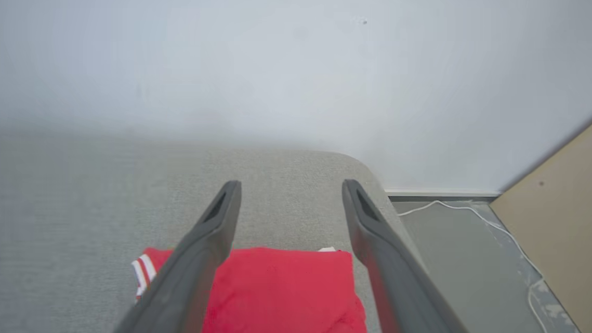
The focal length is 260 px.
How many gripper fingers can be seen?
Two gripper fingers can be seen.
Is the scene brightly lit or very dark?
The scene is brightly lit.
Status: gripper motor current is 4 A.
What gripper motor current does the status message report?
The reported gripper motor current is 4 A.
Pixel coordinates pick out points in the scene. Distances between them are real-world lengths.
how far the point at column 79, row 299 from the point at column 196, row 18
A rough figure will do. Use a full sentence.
The distance from the point at column 79, row 299 to the point at column 196, row 18 is 0.38 m.
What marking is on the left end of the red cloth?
White stripes
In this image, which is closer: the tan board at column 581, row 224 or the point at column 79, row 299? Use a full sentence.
Of the tan board at column 581, row 224 and the point at column 79, row 299, nearest the camera position is the point at column 79, row 299.
